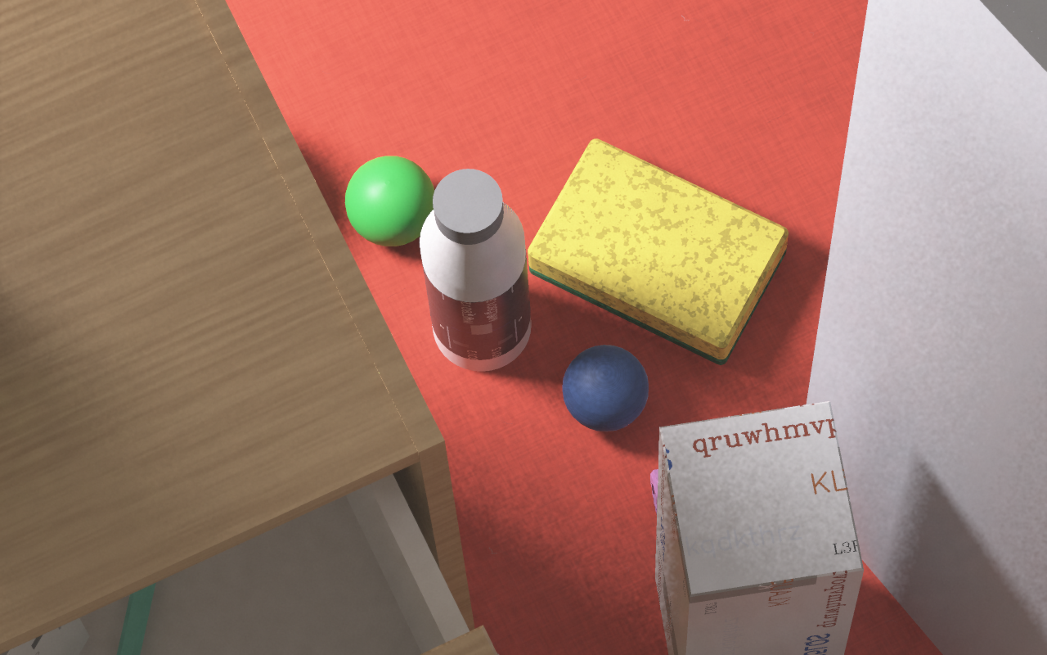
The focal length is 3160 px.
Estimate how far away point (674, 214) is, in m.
1.480
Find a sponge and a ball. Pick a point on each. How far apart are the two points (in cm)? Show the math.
Sponge: at (658, 250), depth ≈ 147.3 cm
Ball: at (605, 388), depth ≈ 143.5 cm
Gap in the image plane ≈ 6.8 cm
Depth gap = 147.3 − 143.5 = 3.8 cm
Straight-line distance = √(gap in the image plane² + depth gap²) = √(6.8² + 3.8²) = 7.8 cm
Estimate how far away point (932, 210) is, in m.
1.081
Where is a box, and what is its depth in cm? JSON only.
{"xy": [756, 535], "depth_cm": 123.3}
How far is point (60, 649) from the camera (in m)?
1.055
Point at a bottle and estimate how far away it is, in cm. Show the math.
Pixel: (475, 273)
Edge pixels: (425, 275), (526, 264)
Span in pixels = √((526 − 425)² + (275 − 264)²) = 102 px
Actual span ≈ 4.5 cm
Distance = focal length × actual span / span in pixels = 3160 × 4.5 / 102 = 139.4 cm
